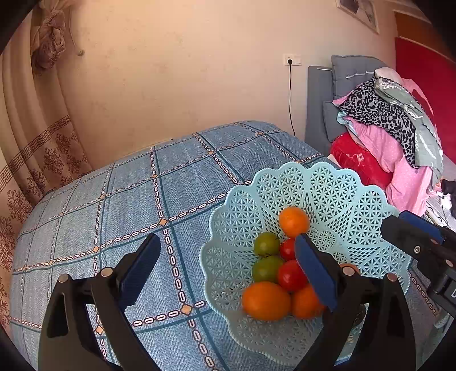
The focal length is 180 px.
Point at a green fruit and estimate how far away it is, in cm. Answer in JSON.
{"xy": [266, 245], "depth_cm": 17.1}
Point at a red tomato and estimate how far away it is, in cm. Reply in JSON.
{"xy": [292, 278], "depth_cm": 12.4}
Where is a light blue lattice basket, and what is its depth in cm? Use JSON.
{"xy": [345, 211], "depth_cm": 18.4}
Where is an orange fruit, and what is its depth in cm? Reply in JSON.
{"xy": [293, 221], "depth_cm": 17.8}
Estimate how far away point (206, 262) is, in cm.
14.4
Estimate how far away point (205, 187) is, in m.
0.287
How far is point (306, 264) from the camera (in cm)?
8.9
